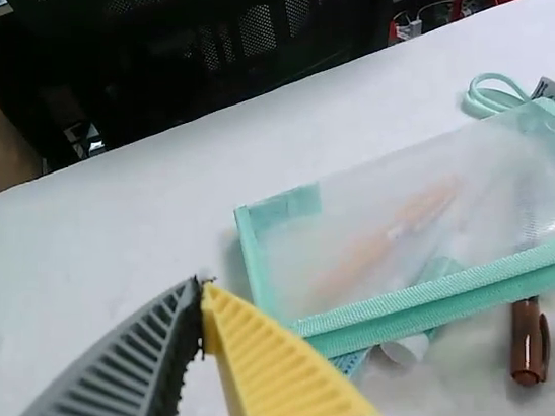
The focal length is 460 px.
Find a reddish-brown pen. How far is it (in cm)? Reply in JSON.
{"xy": [529, 339], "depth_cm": 20.6}
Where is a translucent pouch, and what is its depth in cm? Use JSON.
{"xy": [414, 226], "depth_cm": 28.8}
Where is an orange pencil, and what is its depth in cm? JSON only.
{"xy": [393, 226], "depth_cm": 29.3}
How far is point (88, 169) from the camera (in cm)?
44.2
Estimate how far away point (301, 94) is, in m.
0.450
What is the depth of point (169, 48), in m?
0.555
